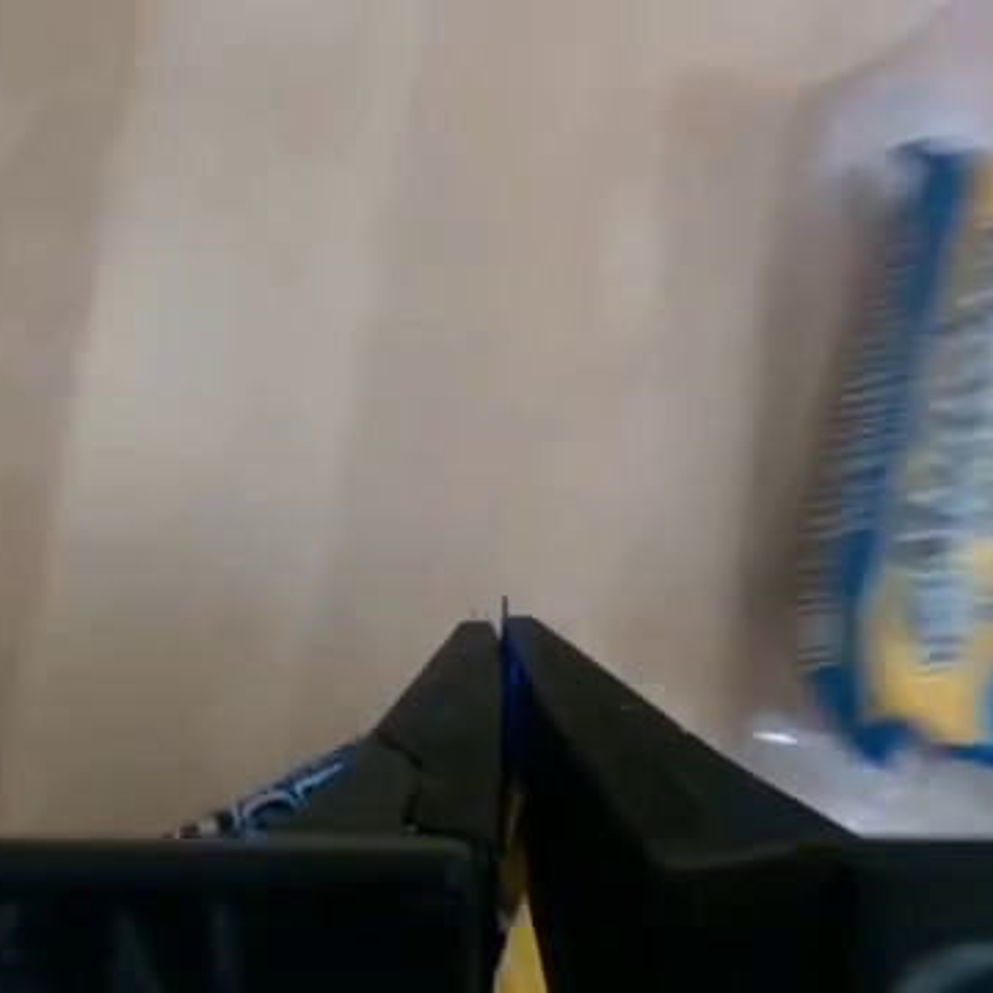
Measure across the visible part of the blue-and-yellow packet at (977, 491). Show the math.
Real span ≈ 12.8 cm
Opposite edges: (972, 756), (984, 155)
Span in the image = √((984 − 972)² + (756 − 155)²) = 601 px
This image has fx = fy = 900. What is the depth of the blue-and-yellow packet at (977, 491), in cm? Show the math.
Distance = focal length × real span ÷ span in the image = 900 × 12.8 ÷ 601 = 19.2 cm
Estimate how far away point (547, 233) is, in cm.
17.5
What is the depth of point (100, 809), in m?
0.139
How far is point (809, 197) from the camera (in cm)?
20.6
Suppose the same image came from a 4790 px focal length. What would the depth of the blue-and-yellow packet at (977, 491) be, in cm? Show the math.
Distance = focal length × real span ÷ span in the image = 4790 × 12.8 ÷ 601 = 102.0 cm
